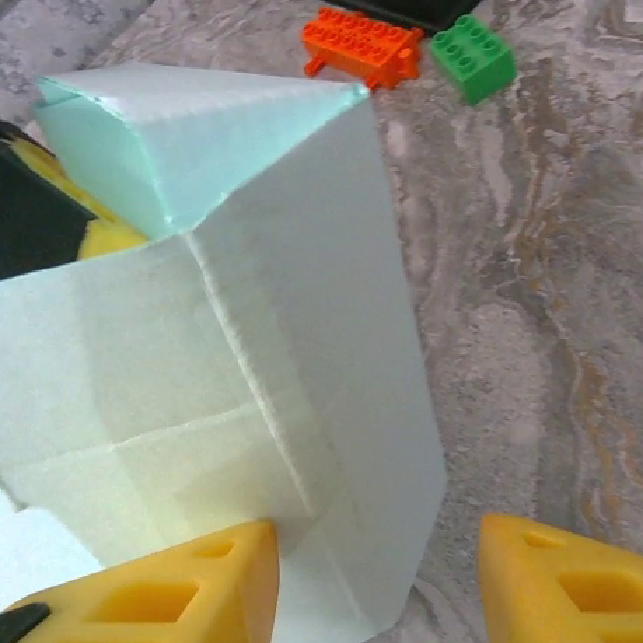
[request] When passing the green brick at pixel (x=471, y=58) over to the orange brick at pixel (x=363, y=42), does the object travel leftward in the photo?
[A] no
[B] yes
[reply] B
[request] To start with the leftmost of the two items in the image, which should the arm pick up, the green brick at pixel (x=471, y=58) or the orange brick at pixel (x=363, y=42)?
[A] the orange brick
[B] the green brick
[reply] A
